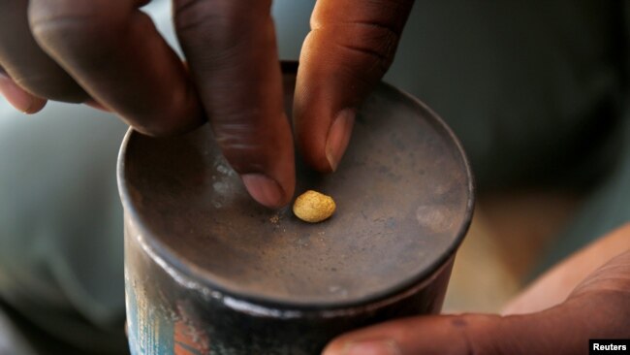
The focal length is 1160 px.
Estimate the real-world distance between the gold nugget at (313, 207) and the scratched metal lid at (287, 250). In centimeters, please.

Approx. 1.2 cm

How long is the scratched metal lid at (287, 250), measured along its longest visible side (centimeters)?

Approx. 7.2 cm

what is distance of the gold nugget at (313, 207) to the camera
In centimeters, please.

Approx. 24.9 cm

